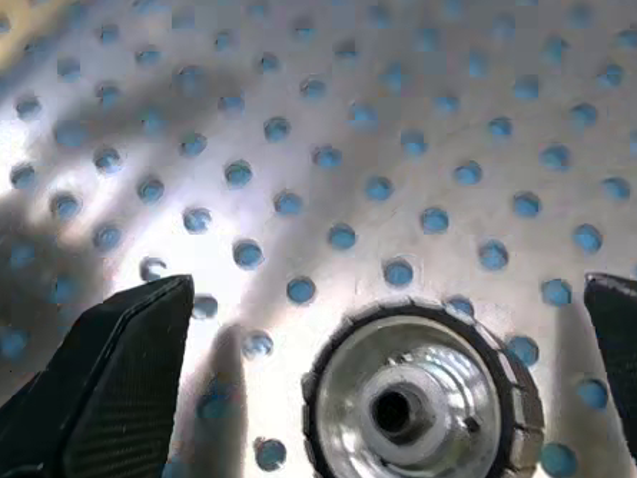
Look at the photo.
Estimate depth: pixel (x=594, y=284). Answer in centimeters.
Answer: It's 9.7 cm away.
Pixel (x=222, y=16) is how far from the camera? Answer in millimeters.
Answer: 168 mm, roughly.
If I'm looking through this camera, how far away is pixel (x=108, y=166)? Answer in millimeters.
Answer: Roughly 147 mm.
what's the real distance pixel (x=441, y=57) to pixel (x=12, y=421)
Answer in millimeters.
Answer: I'd say 139 mm.
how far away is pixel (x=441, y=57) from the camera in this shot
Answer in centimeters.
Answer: Around 15.9 cm.
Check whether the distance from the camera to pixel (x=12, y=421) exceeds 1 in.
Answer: Yes
